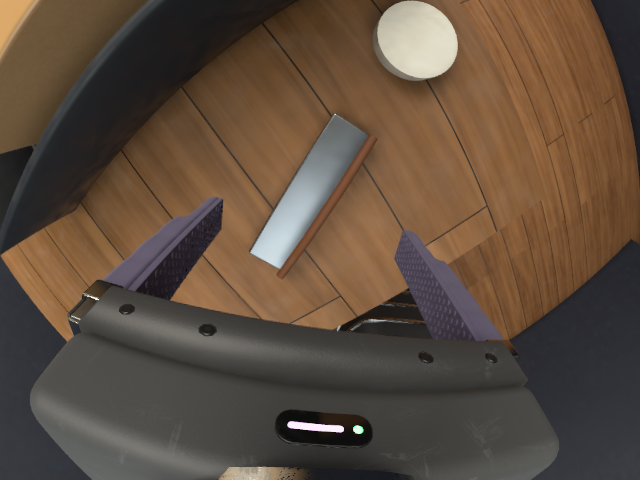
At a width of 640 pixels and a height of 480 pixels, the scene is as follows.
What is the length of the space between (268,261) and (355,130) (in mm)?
210

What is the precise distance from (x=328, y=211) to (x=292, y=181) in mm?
62

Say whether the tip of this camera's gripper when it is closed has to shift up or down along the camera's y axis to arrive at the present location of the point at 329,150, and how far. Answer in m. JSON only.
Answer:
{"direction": "up", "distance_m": 0.101}

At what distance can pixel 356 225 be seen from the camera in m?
0.40

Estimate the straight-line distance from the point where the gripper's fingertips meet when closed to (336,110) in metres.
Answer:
0.20

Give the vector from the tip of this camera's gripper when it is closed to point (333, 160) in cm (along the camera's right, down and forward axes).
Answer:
(2.2, -9.0, 14.6)

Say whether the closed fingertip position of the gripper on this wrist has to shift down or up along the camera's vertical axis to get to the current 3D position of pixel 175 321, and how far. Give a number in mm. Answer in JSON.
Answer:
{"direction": "down", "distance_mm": 28}

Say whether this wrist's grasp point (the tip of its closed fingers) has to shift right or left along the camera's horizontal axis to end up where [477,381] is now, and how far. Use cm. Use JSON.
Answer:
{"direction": "right", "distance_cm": 4.9}

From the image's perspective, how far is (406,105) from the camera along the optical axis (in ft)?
1.09

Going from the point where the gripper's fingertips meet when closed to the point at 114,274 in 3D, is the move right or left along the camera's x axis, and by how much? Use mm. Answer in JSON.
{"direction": "left", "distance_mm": 72}

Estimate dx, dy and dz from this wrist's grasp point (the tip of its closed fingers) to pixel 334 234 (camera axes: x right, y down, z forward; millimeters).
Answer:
(25, 0, 194)

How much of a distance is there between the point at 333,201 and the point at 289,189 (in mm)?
63

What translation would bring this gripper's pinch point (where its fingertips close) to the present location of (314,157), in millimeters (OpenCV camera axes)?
(-1, -93, 145)

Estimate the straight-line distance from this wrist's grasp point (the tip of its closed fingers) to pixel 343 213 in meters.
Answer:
0.19

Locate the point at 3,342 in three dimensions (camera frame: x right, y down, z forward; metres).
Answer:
(-1.425, 0.462, 0.720)

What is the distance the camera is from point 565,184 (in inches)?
45.20

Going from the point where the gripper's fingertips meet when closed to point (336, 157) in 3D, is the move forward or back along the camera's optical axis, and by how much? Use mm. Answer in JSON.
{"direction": "forward", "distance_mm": 145}

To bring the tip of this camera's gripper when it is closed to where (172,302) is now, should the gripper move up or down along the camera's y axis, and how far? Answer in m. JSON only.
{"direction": "down", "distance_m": 0.025}

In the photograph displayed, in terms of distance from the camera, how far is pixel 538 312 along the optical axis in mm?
1472

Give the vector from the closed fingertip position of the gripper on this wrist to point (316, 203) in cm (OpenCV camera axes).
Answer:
(0.1, -3.9, 16.8)
